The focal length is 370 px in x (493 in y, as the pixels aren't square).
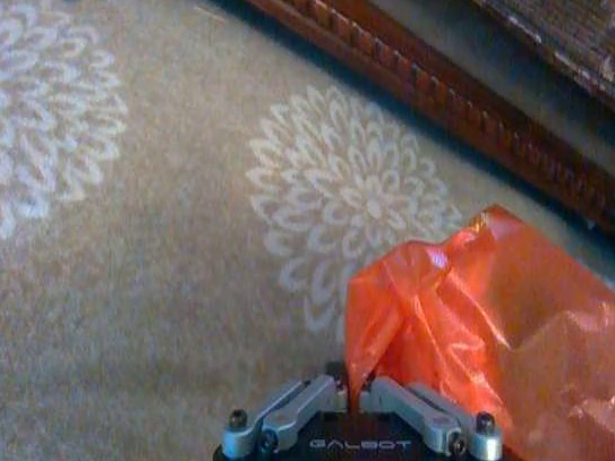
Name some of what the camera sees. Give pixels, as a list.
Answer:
- garbage bag (507, 334)

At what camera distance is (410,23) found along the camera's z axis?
2.026ft

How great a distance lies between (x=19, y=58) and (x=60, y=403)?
0.344 metres

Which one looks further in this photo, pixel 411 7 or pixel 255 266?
pixel 411 7

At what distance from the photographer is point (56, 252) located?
409 millimetres

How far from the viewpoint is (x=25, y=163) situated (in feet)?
1.438

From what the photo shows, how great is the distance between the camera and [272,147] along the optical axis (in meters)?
0.598

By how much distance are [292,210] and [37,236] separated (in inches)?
12.08

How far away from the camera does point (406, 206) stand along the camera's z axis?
0.669 meters

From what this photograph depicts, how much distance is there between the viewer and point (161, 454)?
364 mm

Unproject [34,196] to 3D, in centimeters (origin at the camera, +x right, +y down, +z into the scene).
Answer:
(-30.1, -2.8, 42.6)

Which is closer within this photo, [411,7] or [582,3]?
[582,3]

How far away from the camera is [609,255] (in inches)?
36.94

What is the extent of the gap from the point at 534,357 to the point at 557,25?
1.587 feet

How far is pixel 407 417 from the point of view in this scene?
13.3 cm

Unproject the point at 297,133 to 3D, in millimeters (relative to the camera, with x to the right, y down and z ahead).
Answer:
(-16, -124, 634)

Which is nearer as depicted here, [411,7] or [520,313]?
[520,313]

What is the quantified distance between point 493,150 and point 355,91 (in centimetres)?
29.0
